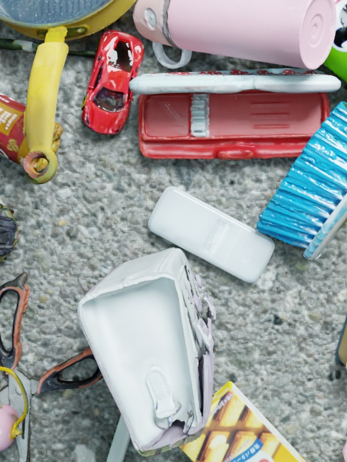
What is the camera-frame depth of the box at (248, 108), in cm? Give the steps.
Edges: (130, 90), (341, 83)
Real size across the line of sight ≈ 21.0 cm
Size in pixels = sqrt((341 - 130)^2 + (90 - 83)^2) = 211 px
Focal length ≈ 590 px
Distance from the camera = focal length * real size / size in pixels = 590 * 21.0 / 211 = 58.7 cm
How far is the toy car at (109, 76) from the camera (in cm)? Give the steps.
Edges: (125, 32), (99, 133)
Real size across the line of sight ≈ 10.8 cm
Size in pixels = sqrt((125 - 99)^2 + (133 - 32)^2) = 104 px
Distance from the camera = focal length * real size / size in pixels = 590 * 10.8 / 104 = 61.3 cm
